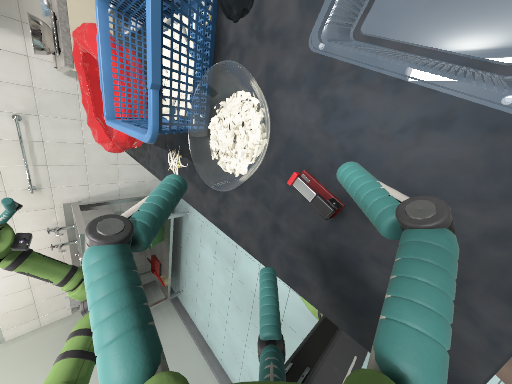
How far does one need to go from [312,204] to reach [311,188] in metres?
0.018

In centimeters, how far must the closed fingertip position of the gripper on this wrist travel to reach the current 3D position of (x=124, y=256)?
8.1

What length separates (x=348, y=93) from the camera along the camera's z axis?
20.2cm

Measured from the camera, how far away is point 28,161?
5.160ft

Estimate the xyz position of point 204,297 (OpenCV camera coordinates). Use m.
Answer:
(-0.561, 1.150, 2.102)

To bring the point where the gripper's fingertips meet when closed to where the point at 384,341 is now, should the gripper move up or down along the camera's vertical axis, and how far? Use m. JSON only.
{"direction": "down", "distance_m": 0.020}

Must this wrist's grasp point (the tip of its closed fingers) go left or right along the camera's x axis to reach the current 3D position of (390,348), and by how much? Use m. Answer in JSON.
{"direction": "right", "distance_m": 0.026}

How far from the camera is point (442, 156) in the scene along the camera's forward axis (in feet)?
0.520

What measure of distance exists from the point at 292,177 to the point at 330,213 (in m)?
0.060

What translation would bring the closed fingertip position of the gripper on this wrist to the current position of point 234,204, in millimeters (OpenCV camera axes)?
(-44, 7, 226)

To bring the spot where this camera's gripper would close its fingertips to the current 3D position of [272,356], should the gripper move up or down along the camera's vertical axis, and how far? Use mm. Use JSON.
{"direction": "down", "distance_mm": 74}

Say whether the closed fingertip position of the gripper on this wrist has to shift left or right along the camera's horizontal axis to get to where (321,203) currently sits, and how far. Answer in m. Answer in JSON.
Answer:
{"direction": "right", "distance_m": 0.066}

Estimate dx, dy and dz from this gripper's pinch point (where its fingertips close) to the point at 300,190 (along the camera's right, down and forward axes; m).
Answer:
(0.048, -0.017, 0.099)

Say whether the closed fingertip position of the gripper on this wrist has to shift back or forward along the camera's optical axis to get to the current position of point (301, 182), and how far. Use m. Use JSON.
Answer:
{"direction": "forward", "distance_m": 0.097}

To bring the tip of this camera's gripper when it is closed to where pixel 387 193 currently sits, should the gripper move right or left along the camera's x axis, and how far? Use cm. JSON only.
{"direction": "right", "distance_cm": 4.7}

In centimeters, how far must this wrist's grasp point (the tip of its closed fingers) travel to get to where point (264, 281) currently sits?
5.4

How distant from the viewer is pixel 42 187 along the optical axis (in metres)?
1.683

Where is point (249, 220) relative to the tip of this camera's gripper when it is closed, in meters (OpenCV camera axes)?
(-0.016, 0.033, 0.203)

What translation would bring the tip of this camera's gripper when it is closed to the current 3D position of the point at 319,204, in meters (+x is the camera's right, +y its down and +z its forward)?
(0.065, -0.002, 0.083)
